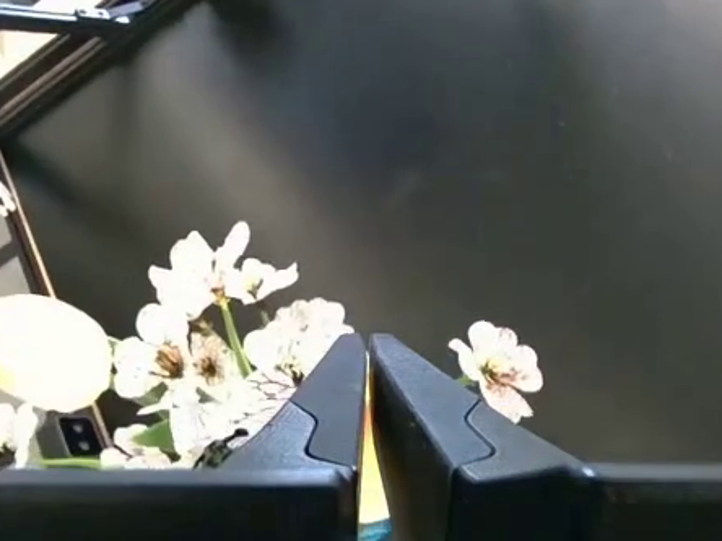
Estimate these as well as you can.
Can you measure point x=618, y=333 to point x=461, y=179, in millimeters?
About 184 millimeters.

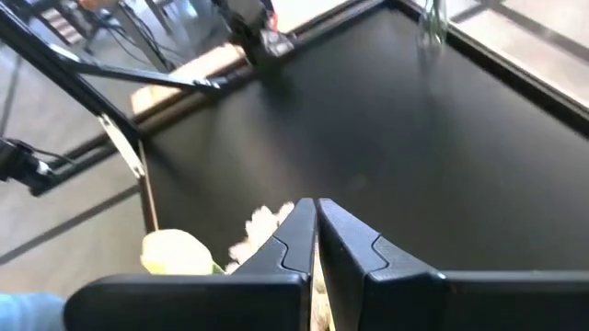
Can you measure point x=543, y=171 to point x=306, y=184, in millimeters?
About 372 millimeters.

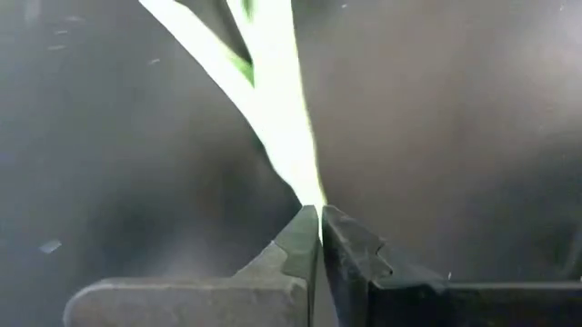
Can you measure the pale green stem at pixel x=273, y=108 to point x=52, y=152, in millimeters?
About 80 millimeters.

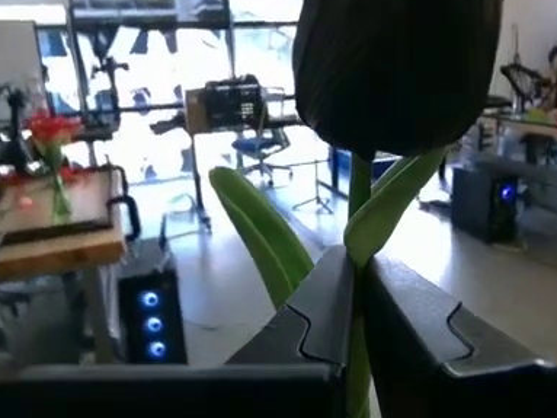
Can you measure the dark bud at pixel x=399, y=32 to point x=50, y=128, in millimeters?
About 1626 millimeters.

